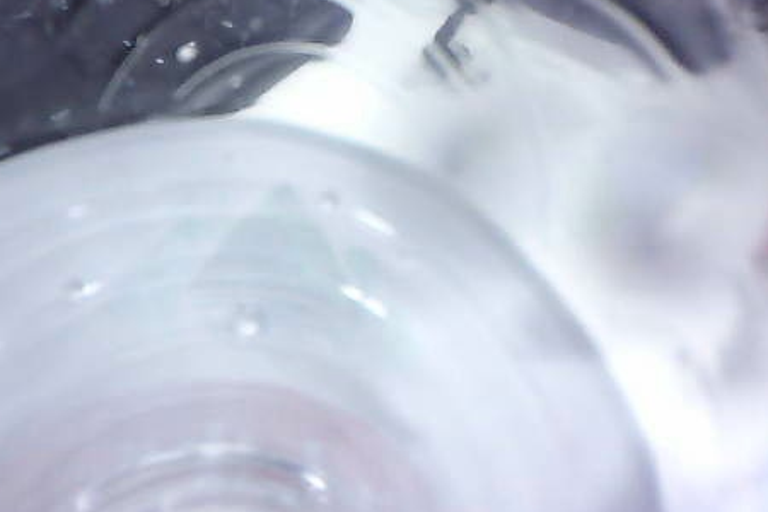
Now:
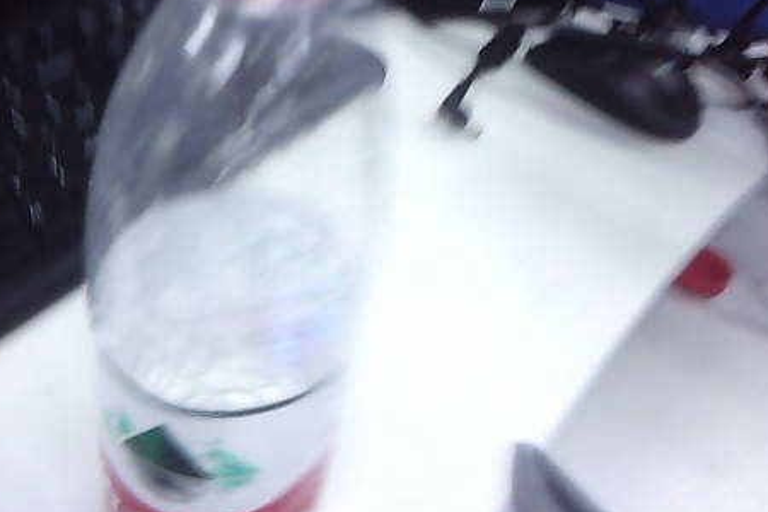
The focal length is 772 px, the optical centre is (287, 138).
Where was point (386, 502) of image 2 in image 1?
out of view
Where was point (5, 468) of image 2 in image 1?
out of view
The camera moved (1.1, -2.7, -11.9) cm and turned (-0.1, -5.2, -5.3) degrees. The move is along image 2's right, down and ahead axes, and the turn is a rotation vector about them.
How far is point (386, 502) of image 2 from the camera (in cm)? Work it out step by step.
In image 1: out of view, so can't triangulate
Estimated depth: about 27.2 cm
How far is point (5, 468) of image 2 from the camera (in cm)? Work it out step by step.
In image 1: out of view, so can't triangulate
Estimated depth: about 27.8 cm
